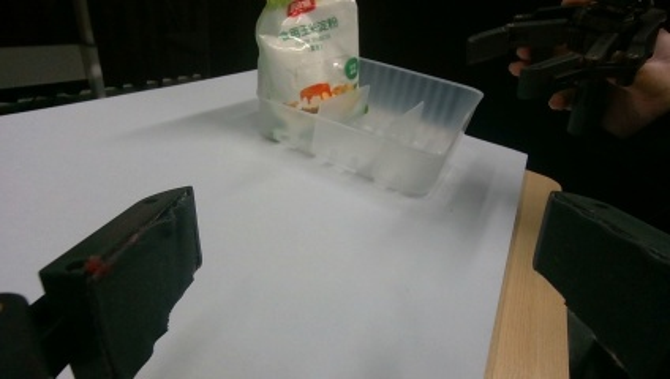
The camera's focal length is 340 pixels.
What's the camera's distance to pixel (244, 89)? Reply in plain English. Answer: Depth: 0.559 m.
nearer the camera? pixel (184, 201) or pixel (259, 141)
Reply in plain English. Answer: Pixel (184, 201) is closer to the camera.
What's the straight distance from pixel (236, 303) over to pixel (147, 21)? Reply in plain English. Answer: Estimated: 2.515 m.
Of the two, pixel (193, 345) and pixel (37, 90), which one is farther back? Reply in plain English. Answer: Pixel (37, 90), I'd say.
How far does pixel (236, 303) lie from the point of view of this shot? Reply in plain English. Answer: Roughly 0.208 m from the viewpoint.
